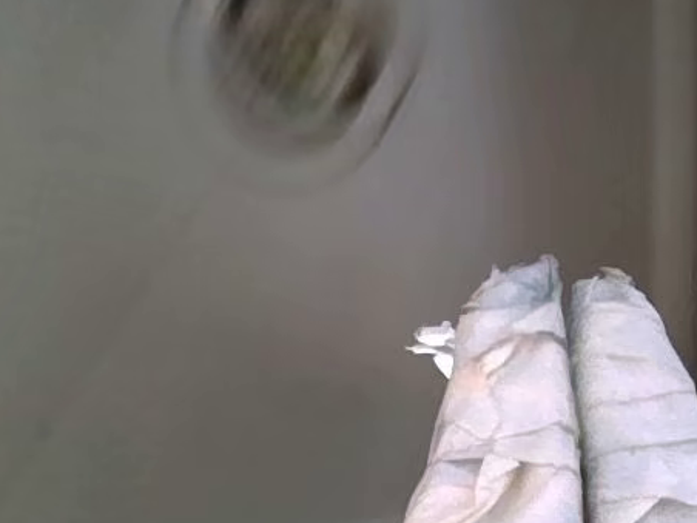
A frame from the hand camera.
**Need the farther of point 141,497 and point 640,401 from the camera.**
point 141,497

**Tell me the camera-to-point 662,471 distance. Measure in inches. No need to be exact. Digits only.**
4

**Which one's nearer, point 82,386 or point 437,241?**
point 82,386

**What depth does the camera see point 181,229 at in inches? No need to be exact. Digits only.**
18

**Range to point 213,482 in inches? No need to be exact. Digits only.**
19

